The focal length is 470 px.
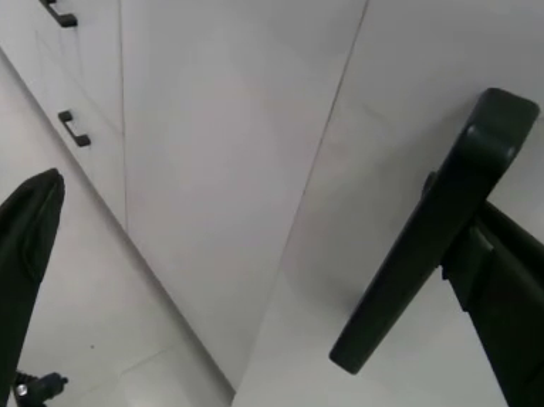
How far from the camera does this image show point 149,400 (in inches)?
26.90

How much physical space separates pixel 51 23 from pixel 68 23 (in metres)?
0.132

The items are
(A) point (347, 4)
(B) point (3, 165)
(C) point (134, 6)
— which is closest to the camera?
(A) point (347, 4)

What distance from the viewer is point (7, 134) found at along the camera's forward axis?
0.985 meters

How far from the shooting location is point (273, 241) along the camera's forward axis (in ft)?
1.513

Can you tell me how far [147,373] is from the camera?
710 millimetres

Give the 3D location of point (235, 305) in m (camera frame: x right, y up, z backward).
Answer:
(-0.049, -0.130, -0.585)

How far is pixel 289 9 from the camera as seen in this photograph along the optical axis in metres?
0.322

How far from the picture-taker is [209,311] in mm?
658

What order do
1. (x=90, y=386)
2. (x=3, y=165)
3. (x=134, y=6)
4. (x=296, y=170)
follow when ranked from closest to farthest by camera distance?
1. (x=296, y=170)
2. (x=134, y=6)
3. (x=90, y=386)
4. (x=3, y=165)

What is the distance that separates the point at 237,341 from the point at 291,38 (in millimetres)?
421

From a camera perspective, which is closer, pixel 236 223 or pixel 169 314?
pixel 236 223

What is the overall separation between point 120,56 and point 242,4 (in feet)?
0.970

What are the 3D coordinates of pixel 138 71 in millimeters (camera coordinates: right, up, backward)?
(-169, 166, -559)

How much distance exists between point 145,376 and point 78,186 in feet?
1.452

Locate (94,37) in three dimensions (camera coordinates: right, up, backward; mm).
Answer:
(-256, 240, -631)

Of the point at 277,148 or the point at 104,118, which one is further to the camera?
the point at 104,118

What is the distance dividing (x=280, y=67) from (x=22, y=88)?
100.7cm

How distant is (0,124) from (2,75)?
0.670 feet

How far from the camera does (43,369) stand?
69.5 cm

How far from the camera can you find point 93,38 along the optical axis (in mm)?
637

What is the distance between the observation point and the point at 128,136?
655 millimetres

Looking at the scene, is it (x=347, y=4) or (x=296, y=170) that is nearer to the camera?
(x=347, y=4)
